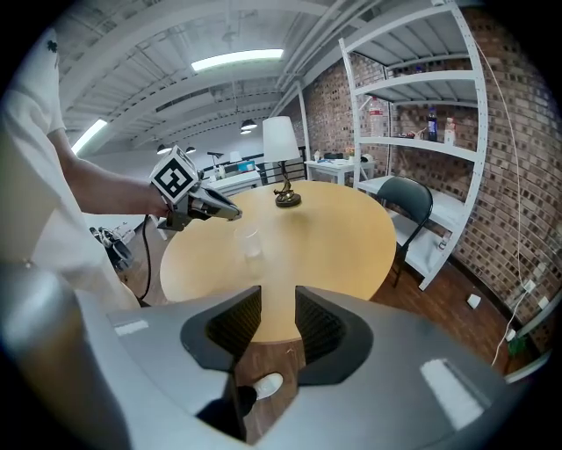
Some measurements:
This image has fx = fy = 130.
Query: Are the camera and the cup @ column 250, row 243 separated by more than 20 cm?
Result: yes
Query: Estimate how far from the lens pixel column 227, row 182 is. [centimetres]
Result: around 153.6 cm
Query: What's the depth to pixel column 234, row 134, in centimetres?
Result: around 541.4 cm
